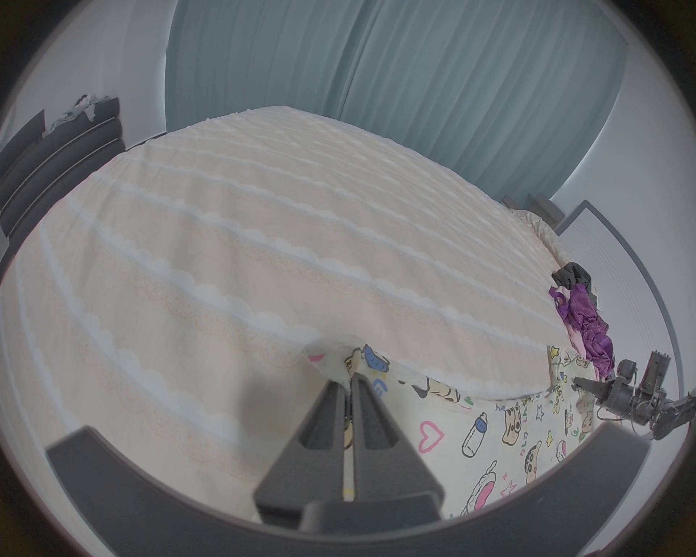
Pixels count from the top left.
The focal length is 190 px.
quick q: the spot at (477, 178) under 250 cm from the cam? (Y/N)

Y.

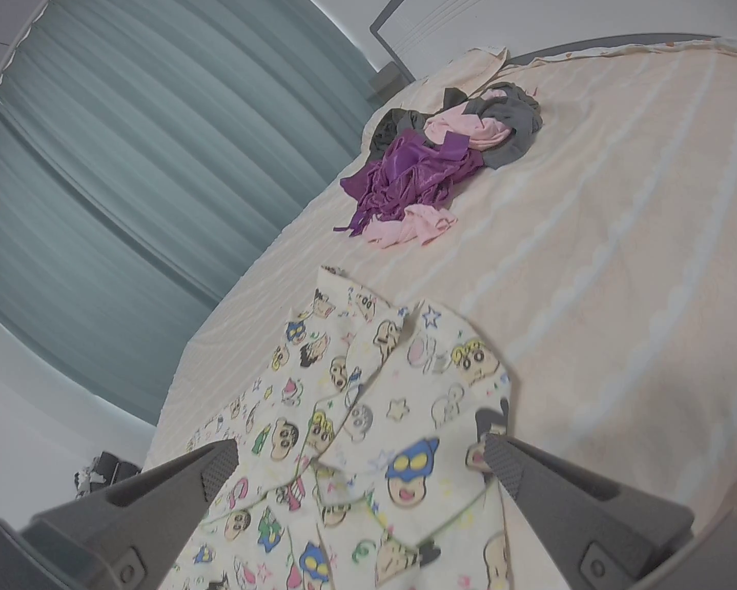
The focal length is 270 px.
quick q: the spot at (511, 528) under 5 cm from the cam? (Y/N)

N.

